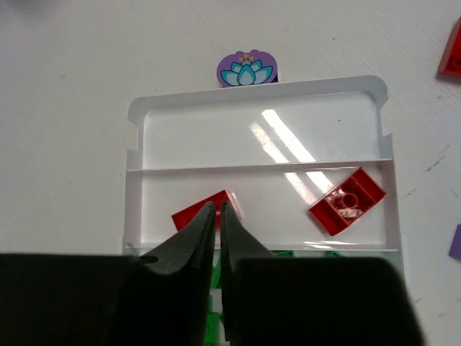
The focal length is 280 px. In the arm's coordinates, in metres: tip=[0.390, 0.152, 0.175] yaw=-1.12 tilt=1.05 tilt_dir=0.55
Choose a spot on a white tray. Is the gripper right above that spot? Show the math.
White tray: at (276, 143)
Where the gripper would land: (248, 215)
Offset right in the picture ≈ 0.030 m
Offset up in the picture ≈ 0.076 m
Picture right, in the arm's axes = (cos(yaw), sin(yaw)) = (cos(-1.12), sin(-1.12)) = (0.436, -0.900)
Picture up, in the arm's axes = (-sin(yaw), cos(yaw)) = (0.900, 0.436)
Move = offset right × picture right + offset up × picture up = 0.030 × (0.436, -0.900) + 0.076 × (0.900, 0.436) = (0.081, 0.006) m
Goal = tip + move = (0.390, 0.152) + (0.081, 0.006) = (0.471, 0.158) m
Distance to move = √(0.081² + 0.006²) = 0.081 m
Lined up (within 0.02 m)? 0.081 ≥ 0.02, so no
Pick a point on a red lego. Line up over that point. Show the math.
Red lego: at (359, 192)
Where the gripper would land: (248, 215)
Offset right in the picture ≈ 0.100 m
Offset up in the picture ≈ 0.019 m
Picture right, in the arm's axes = (cos(yaw), sin(yaw)) = (cos(-1.12), sin(-1.12)) = (0.436, -0.900)
Picture up, in the arm's axes = (-sin(yaw), cos(yaw)) = (0.900, 0.436)
Move = offset right × picture right + offset up × picture up = 0.100 × (0.436, -0.900) + 0.019 × (0.900, 0.436) = (0.061, -0.082) m
Goal = tip + move = (0.390, 0.152) + (0.061, -0.082) = (0.451, 0.070) m
Distance to move = √(0.061² + (-0.082)²) = 0.102 m
Lined up before moving (within 0.02 m)? 0.102 ≥ 0.02, so no
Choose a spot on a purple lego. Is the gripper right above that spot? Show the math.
Purple lego: at (253, 68)
Where the gripper would land: (248, 215)
Offset right in the picture ≈ 0.009 m
Offset up in the picture ≈ 0.149 m
Picture right, in the arm's axes = (cos(yaw), sin(yaw)) = (cos(-1.12), sin(-1.12)) = (0.436, -0.900)
Picture up, in the arm's axes = (-sin(yaw), cos(yaw)) = (0.900, 0.436)
Move = offset right × picture right + offset up × picture up = 0.009 × (0.436, -0.900) + 0.149 × (0.900, 0.436) = (0.138, 0.057) m
Goal = tip + move = (0.390, 0.152) + (0.138, 0.057) = (0.528, 0.209) m
Distance to move = √(0.138² + 0.057²) = 0.149 m
Lined up (within 0.02 m)? 0.149 ≥ 0.02, so no
